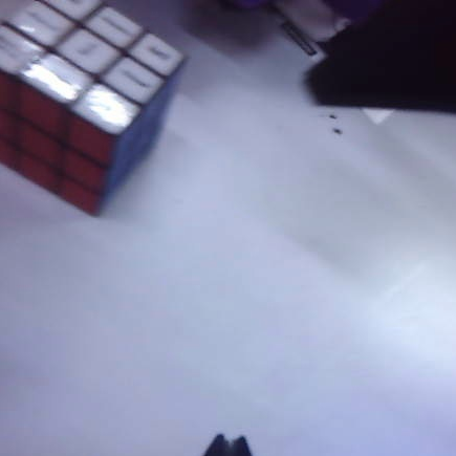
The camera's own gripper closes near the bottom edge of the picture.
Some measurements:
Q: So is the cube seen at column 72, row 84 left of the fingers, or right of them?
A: Left.
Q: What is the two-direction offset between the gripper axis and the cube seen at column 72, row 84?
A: Left 0.062 meters and up 0.050 meters.
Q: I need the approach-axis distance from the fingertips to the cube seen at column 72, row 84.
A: 0.107 meters.
